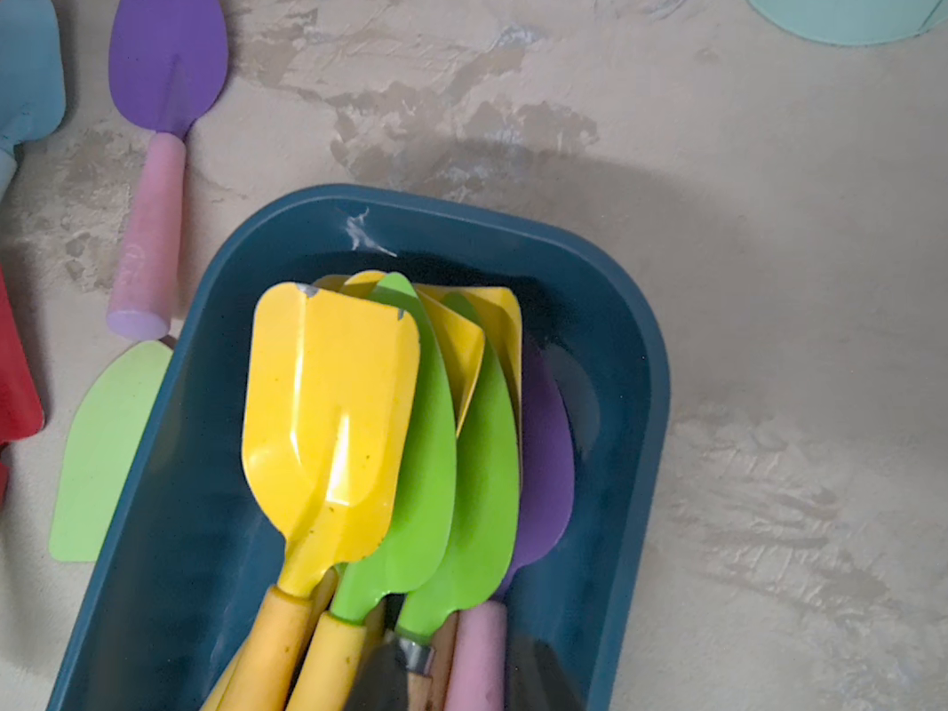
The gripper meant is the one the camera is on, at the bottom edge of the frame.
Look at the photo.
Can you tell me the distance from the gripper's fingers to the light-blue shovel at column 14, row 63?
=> ~41.0 cm.
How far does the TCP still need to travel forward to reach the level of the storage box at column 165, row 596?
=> ~9.8 cm.
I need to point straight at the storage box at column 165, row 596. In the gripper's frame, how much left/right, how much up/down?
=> Left by 11.0 cm, down by 9.3 cm.
